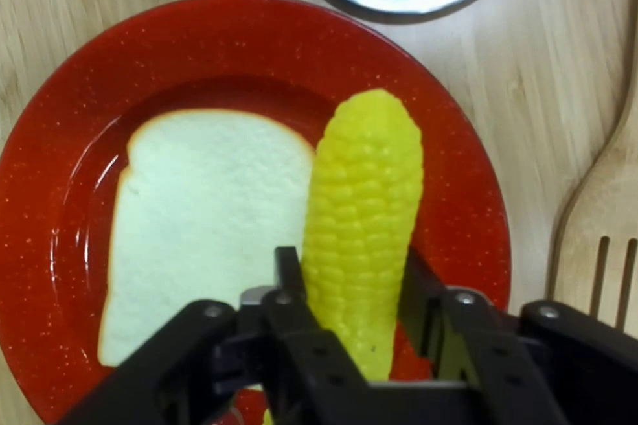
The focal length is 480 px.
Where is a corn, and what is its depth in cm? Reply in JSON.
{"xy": [365, 181], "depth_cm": 14.0}
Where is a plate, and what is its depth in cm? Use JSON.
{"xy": [265, 54], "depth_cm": 22.0}
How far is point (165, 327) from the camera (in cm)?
11.2
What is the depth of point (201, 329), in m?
0.111
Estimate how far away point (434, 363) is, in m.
0.135
